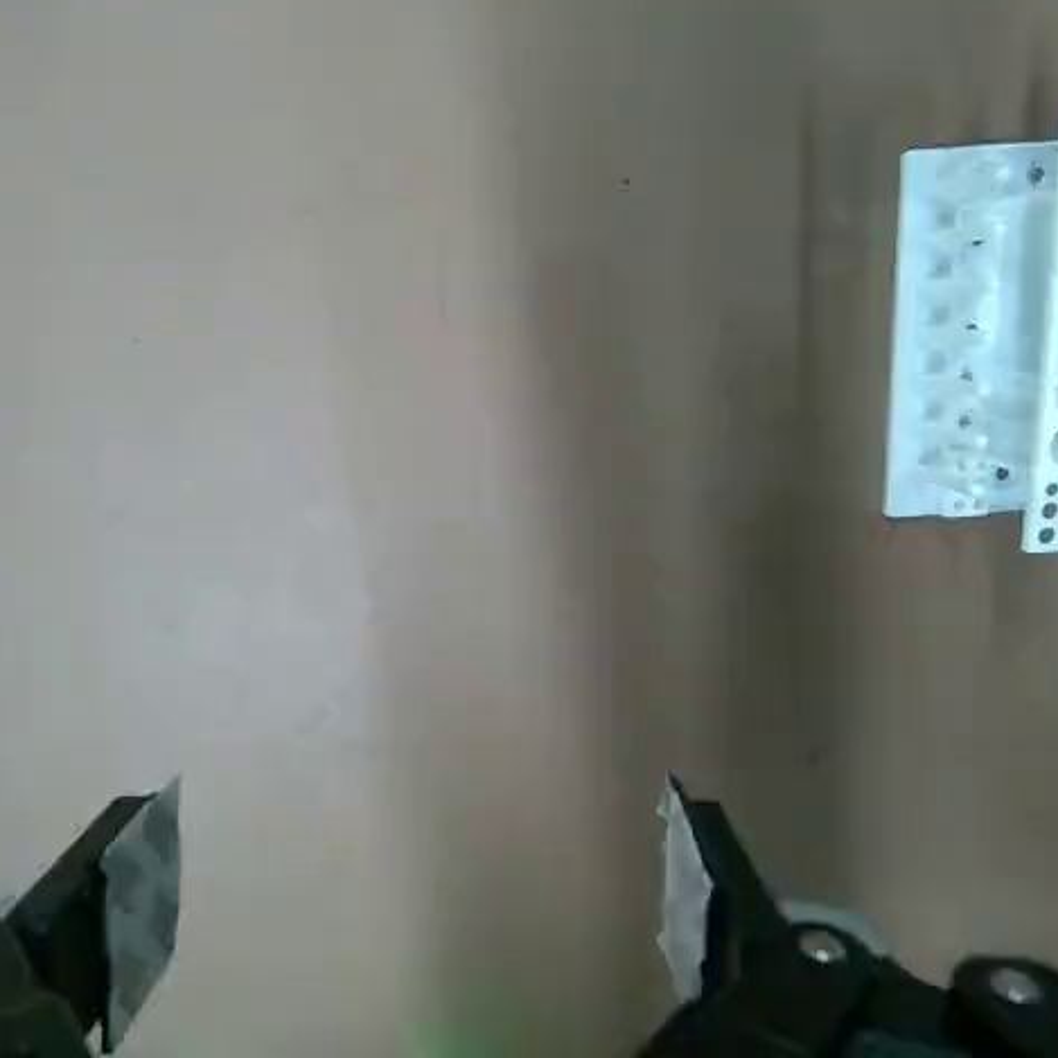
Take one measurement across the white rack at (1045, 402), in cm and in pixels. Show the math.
Real size ≈ 23.9 cm
Edge pixels: (1027, 549), (1048, 143)
Apparent size = √((1048 − 1027)² + (549 − 143)²) = 407 px
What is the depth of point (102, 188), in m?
0.493
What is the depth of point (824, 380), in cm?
53.9
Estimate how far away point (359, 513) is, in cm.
54.4
